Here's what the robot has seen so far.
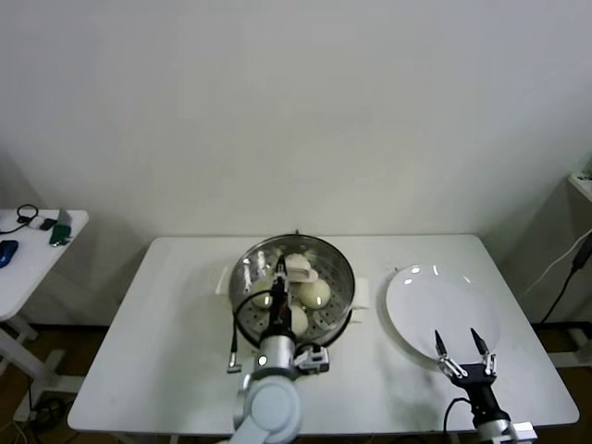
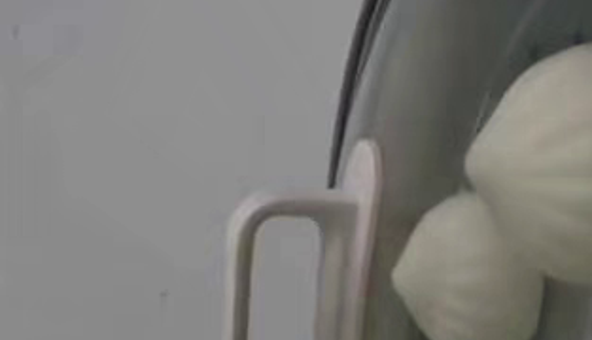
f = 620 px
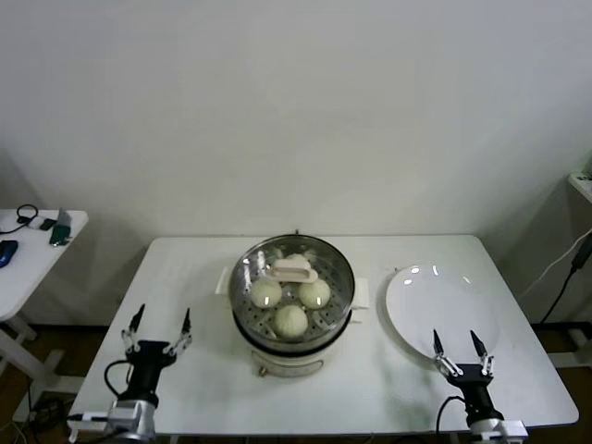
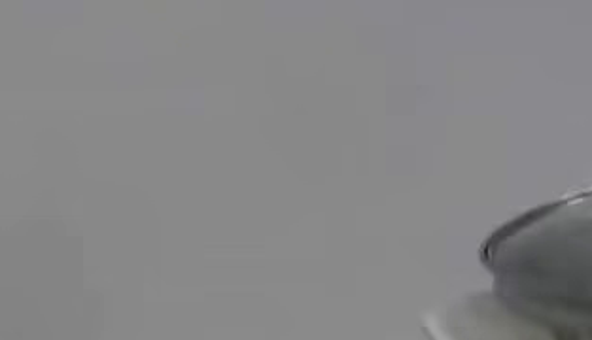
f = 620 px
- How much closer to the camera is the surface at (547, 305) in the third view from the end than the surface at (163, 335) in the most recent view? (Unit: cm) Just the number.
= 36.2
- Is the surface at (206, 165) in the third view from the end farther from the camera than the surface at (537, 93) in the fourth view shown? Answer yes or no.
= No
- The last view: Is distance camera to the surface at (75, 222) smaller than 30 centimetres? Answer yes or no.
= No
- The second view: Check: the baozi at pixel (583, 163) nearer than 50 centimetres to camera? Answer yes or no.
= Yes
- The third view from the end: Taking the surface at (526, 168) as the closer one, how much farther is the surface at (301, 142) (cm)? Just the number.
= 35.0
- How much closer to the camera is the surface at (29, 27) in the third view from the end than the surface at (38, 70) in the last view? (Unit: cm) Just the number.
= 9.0
